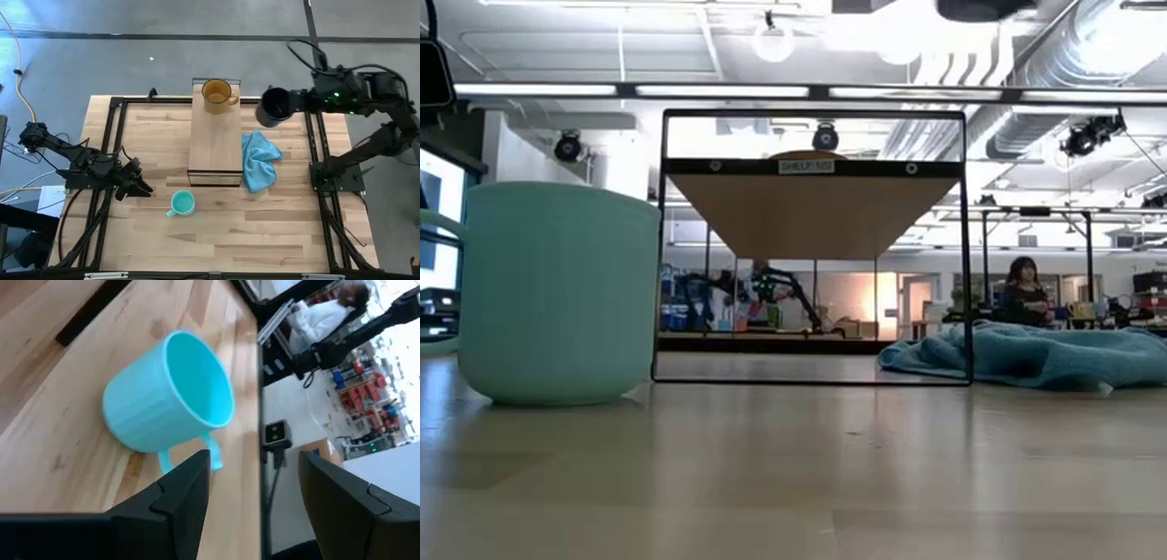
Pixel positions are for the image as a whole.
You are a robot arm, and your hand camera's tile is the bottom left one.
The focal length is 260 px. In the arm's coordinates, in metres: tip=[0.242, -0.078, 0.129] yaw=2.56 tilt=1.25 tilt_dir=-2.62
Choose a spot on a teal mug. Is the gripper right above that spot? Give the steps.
Teal mug: pixel (169, 392)
Where the gripper would land: (72, 524)
Error right in the picture ≈ -0.006 m (measured parallel to the ground, though from here the point appears right of the landing spot)
Error up in the picture ≈ 0.074 m
Picture right, in the arm's axes = (cos(yaw), sin(yaw)) = (cos(2.56), sin(2.56)) = (-0.836, 0.549)
Picture up, in the arm's axes = (-sin(yaw), cos(yaw)) = (-0.549, -0.836)
Move = error right × picture right + error up × picture up = -0.006 × (-0.836, 0.549) + 0.074 × (-0.549, -0.836) = (-0.036, -0.065) m
Goal = tip + move = (0.242, -0.078) + (-0.036, -0.065) = (0.206, -0.143) m
Length of the move = √((-0.036)² + (-0.065)²) = 0.074 m
Lined up (within 0.02 m)? 0.074 ≥ 0.02, so no
